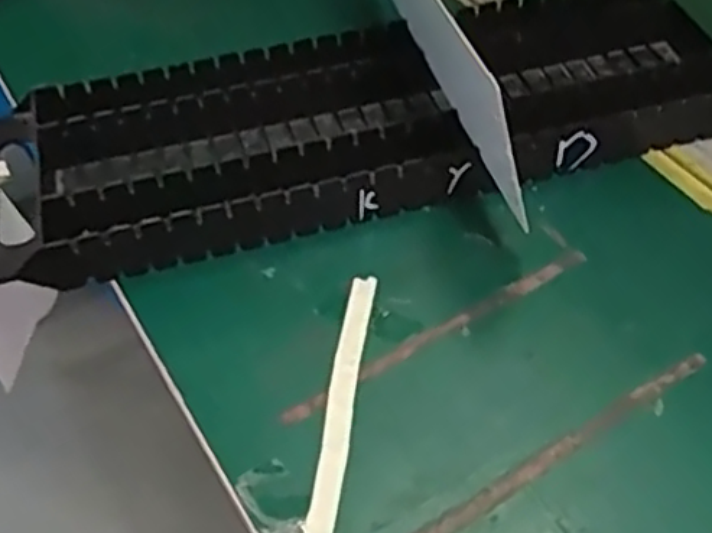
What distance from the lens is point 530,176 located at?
48.8 cm

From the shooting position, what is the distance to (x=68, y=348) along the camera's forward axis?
1.291 meters

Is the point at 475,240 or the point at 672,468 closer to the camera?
the point at 672,468

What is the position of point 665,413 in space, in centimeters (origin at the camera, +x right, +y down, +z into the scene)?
(14.0, 6.6, 38.0)

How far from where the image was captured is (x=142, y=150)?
526mm

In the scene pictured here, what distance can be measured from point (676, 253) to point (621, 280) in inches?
1.42

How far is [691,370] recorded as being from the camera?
1.295 ft

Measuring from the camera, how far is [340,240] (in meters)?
0.477

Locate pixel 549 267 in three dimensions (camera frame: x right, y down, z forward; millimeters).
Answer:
(100, 1, 445)

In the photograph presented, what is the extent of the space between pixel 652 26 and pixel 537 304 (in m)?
0.244

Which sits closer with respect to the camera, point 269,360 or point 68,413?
point 269,360

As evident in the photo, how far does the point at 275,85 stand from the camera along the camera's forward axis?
1.711ft

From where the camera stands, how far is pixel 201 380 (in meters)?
0.408

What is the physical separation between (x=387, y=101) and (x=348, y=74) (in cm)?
2.9

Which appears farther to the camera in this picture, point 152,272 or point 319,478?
point 152,272

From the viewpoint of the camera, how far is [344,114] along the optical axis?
1.765 ft

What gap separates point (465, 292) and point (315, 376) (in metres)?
0.090

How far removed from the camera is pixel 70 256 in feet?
1.447

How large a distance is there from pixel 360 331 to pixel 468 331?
0.174 ft

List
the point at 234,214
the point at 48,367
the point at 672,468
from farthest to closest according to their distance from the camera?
the point at 48,367 → the point at 234,214 → the point at 672,468

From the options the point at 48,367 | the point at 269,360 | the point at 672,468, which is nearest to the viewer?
the point at 672,468

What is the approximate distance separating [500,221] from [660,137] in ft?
0.360

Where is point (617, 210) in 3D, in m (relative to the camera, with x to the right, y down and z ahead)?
(0.145, -0.031, 0.474)
